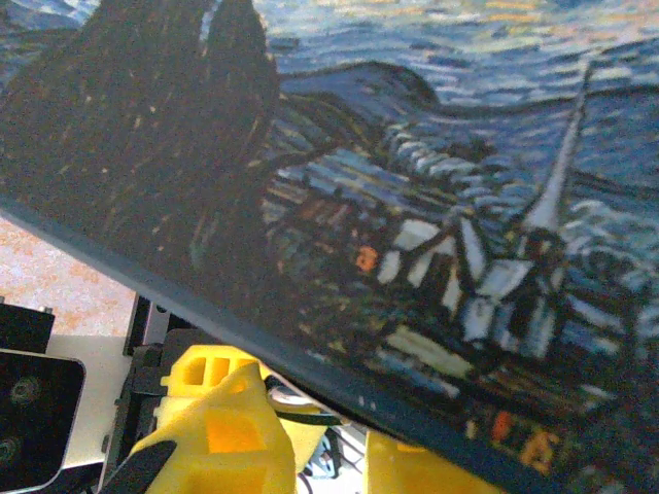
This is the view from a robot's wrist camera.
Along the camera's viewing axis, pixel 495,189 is 66 millimetres out.
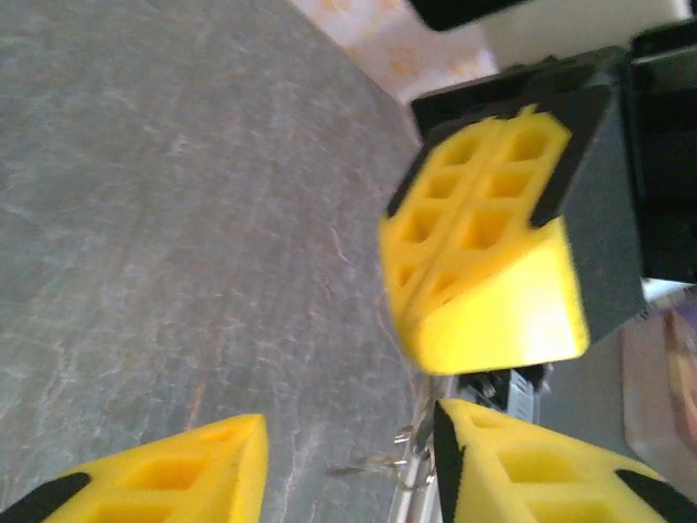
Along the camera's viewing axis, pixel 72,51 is 386 millimetres out.
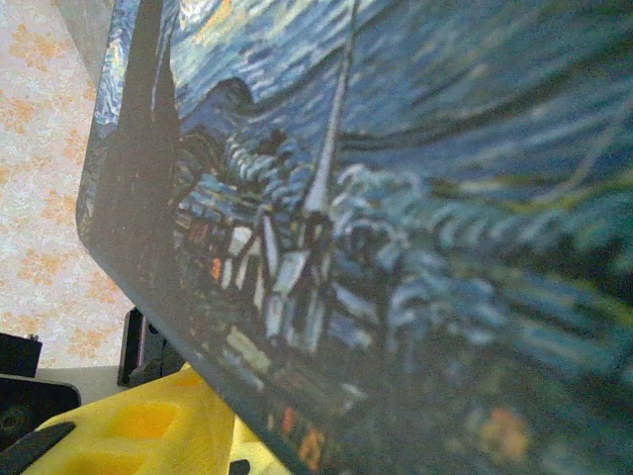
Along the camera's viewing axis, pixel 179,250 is 75 millimetres out.
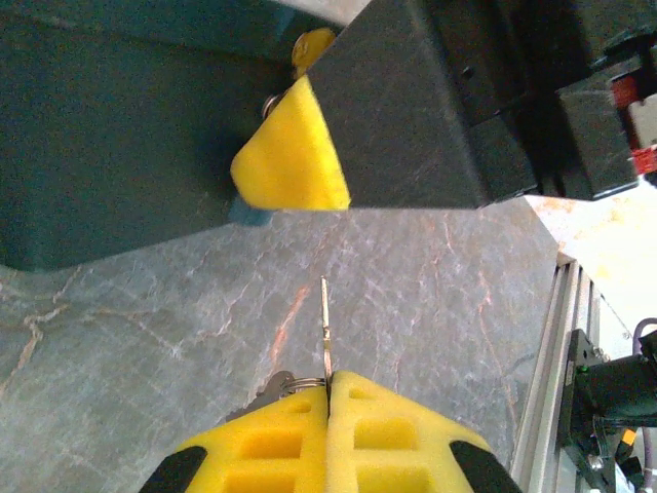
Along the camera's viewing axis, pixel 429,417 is 70 millimetres out.
